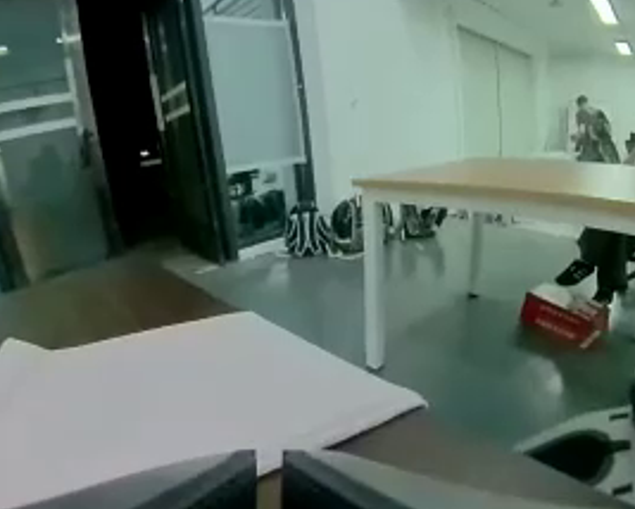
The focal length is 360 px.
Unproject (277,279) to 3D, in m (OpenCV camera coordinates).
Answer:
(-0.275, 0.173, 2.469)

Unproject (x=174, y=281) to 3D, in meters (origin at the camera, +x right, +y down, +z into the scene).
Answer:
(-0.178, 0.034, 0.427)

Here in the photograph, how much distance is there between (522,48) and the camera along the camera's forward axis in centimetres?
536.2

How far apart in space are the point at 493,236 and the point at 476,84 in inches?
109.65

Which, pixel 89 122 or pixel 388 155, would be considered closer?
pixel 89 122

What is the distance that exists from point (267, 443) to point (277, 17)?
135.88 inches

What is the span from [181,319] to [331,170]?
2.835m

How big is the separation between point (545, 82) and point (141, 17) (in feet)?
22.319

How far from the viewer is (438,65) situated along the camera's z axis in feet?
12.474

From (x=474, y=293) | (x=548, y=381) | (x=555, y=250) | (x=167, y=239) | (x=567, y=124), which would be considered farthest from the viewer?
(x=567, y=124)

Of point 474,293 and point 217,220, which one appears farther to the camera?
point 217,220

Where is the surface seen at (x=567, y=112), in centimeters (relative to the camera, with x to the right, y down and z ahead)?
(453.0, -253.7, 579.9)

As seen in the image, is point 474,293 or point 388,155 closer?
point 474,293

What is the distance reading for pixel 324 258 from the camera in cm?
281.2

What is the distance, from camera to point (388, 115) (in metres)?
3.382

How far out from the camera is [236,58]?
2.633 metres

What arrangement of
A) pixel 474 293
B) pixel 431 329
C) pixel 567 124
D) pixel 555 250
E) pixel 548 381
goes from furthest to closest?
pixel 567 124 → pixel 555 250 → pixel 474 293 → pixel 431 329 → pixel 548 381

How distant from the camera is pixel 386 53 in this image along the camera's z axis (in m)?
3.238

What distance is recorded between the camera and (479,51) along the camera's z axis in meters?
4.627

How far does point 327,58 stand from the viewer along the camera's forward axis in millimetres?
2788

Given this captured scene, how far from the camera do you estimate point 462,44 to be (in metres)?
4.286

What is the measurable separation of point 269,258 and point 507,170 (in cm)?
198.3

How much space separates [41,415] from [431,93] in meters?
4.309
